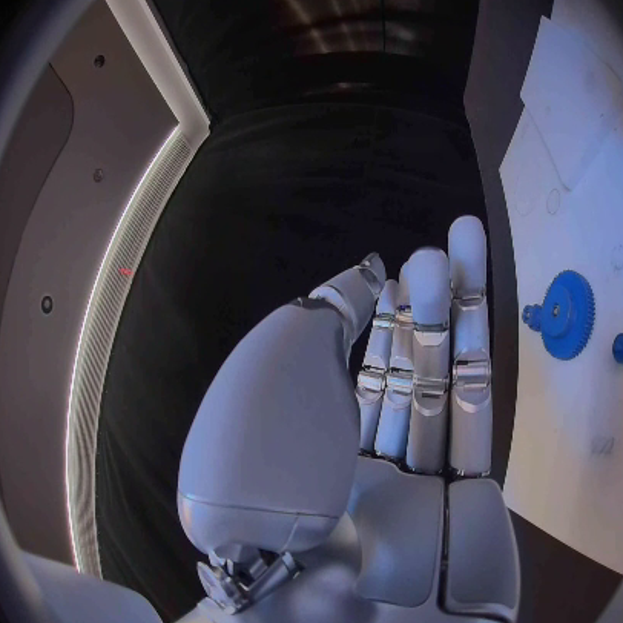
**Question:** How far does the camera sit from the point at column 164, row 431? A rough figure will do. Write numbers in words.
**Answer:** Sixty-eight centimetres

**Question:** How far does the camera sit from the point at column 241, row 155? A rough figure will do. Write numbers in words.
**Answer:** Ninety-nine centimetres

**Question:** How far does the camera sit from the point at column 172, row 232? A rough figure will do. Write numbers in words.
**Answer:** One hundred one centimetres

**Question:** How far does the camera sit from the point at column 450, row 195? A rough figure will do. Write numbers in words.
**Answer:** Fifty-six centimetres

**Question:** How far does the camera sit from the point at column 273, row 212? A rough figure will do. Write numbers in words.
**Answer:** Seventy-six centimetres

